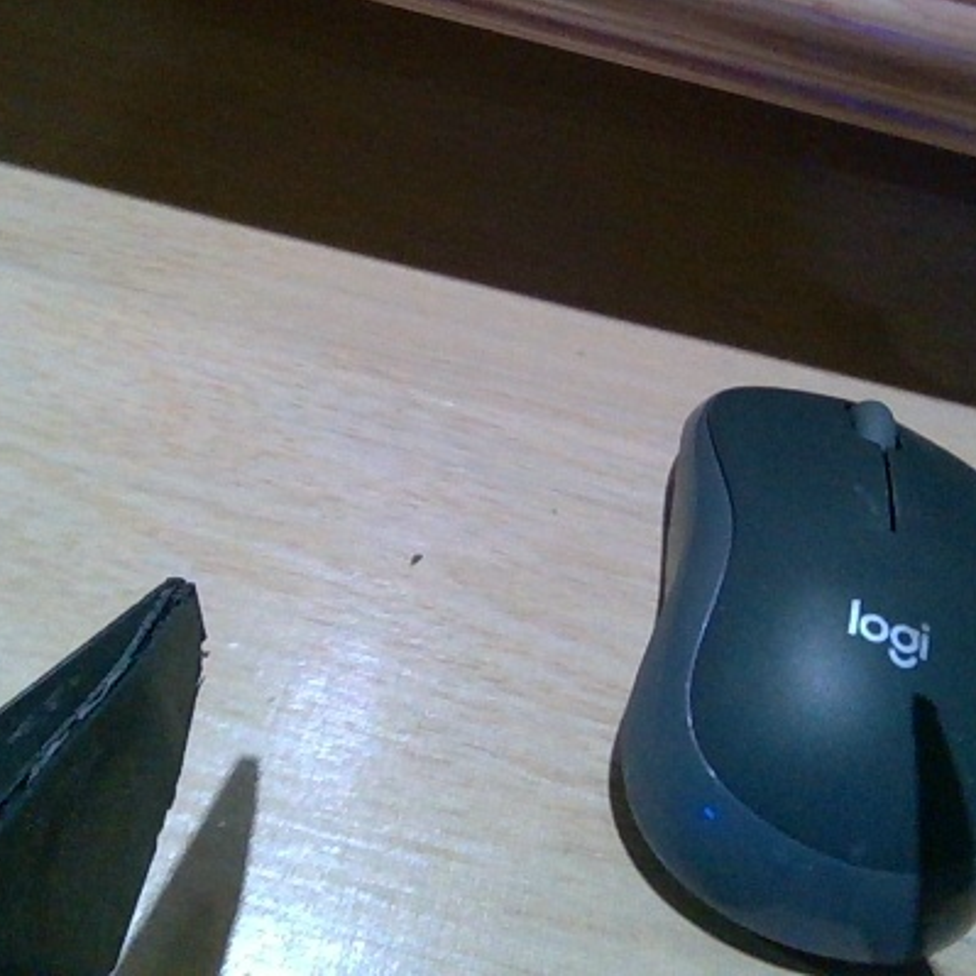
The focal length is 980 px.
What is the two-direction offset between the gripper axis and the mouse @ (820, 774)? 32mm right, 33mm down.
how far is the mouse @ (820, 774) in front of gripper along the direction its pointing 7mm.
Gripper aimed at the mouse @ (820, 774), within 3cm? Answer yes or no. No.
